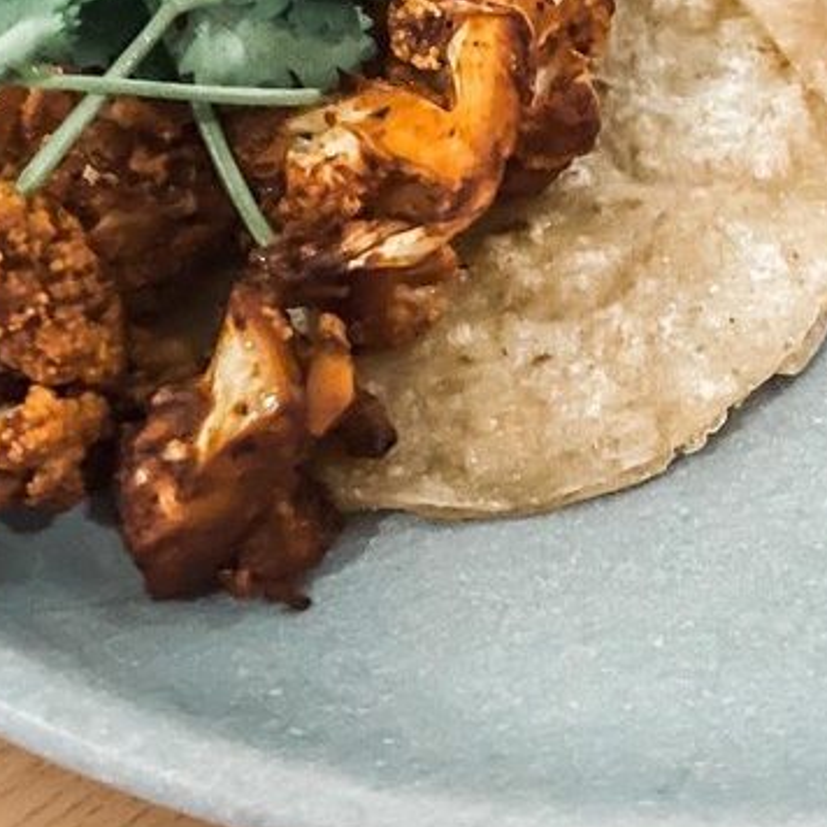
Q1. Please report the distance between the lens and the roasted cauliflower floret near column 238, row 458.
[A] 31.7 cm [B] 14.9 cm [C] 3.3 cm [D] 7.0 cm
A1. A

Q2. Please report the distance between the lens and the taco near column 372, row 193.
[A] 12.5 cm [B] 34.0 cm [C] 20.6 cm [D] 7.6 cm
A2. B

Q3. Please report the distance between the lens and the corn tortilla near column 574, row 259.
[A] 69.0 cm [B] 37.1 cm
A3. B

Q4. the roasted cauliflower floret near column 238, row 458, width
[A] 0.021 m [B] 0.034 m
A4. B

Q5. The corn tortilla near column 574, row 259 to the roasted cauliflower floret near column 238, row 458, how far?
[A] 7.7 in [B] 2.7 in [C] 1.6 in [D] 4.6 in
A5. B

